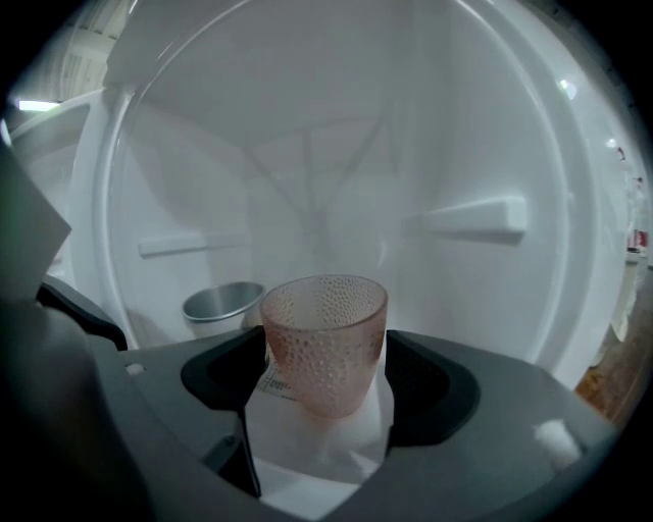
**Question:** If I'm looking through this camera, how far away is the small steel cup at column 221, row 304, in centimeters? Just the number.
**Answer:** 14.1

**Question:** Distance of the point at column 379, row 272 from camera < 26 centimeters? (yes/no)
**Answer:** yes

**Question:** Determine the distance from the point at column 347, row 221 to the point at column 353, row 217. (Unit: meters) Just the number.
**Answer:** 0.009

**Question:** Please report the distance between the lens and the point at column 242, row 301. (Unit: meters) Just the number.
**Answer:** 0.152

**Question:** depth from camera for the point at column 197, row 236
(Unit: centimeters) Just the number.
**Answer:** 14.5

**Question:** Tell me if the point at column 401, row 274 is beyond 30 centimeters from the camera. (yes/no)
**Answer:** no

